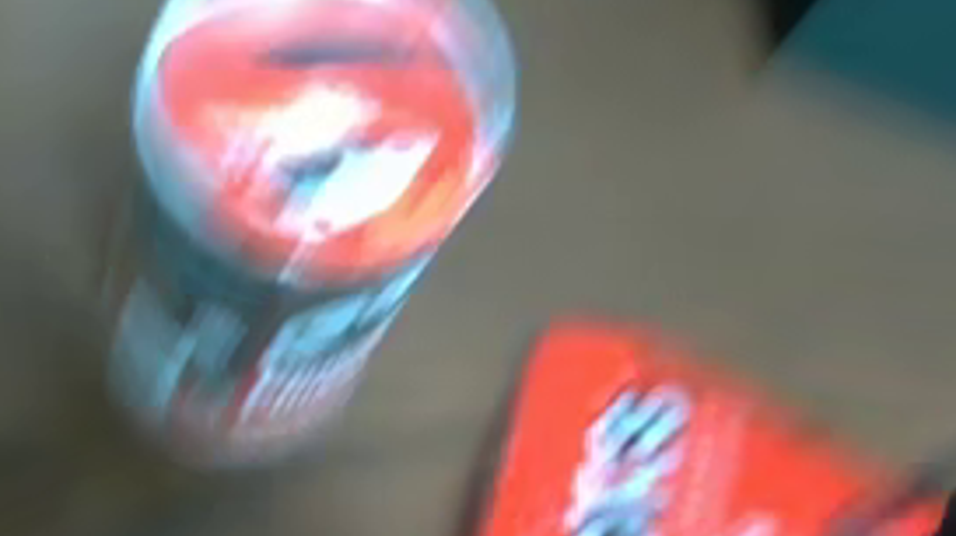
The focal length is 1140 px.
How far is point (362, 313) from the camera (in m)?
0.216
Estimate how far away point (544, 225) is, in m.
0.334
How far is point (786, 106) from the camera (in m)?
0.391
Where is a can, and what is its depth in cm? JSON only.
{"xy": [323, 85], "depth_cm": 21.9}
